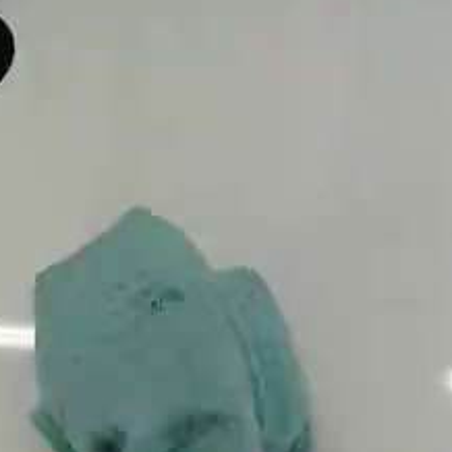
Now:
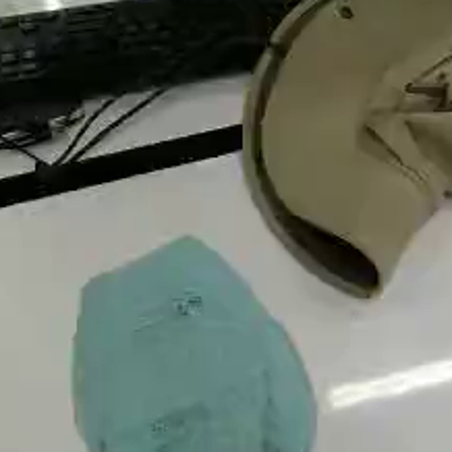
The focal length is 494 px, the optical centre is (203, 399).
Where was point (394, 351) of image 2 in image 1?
out of view
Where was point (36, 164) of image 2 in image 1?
out of view
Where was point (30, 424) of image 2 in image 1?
out of view
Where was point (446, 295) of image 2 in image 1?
out of view
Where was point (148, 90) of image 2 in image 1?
out of view
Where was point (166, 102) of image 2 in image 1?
out of view
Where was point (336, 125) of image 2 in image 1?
out of view
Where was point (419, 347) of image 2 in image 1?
out of view
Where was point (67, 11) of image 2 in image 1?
out of view
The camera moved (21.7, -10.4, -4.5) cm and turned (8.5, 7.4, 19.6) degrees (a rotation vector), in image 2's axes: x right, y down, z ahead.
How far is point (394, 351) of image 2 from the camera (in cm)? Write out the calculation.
Match in image 1: out of view, so can't triangulate
Depth: about 31.7 cm
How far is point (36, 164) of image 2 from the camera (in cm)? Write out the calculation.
Match in image 1: out of view, so can't triangulate
Depth: about 39.2 cm
